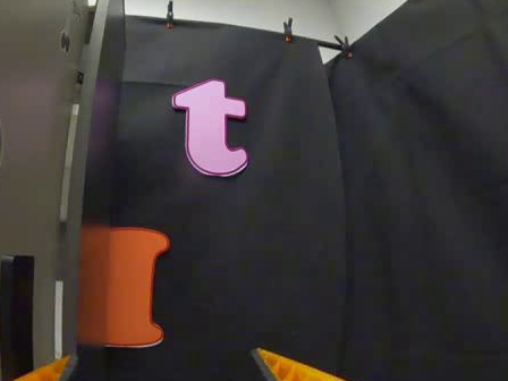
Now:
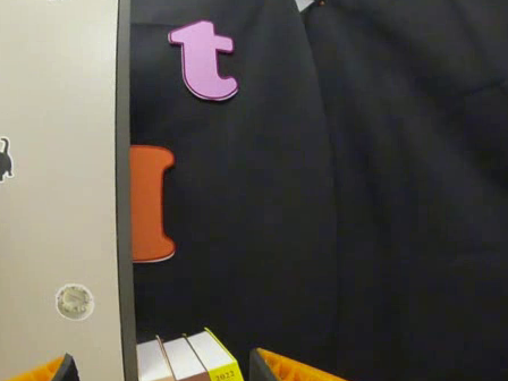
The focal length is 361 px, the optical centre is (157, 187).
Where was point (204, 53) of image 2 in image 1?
[212, 120]
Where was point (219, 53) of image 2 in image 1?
[229, 120]
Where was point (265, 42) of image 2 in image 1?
[282, 105]
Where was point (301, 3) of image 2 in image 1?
[325, 56]
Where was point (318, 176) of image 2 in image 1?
[330, 263]
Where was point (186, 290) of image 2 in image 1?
out of view
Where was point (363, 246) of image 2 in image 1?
[372, 343]
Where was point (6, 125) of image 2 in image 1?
out of view
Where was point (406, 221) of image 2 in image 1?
[422, 323]
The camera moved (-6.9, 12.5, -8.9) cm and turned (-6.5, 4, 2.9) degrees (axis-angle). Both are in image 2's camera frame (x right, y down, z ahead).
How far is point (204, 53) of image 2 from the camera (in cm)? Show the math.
In image 1: (212, 120)
Lens distortion: too large to triangulate
Depth ≈ 90.5 cm
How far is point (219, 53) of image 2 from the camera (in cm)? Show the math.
In image 1: (229, 120)
Lens distortion: too large to triangulate
Depth ≈ 92.5 cm
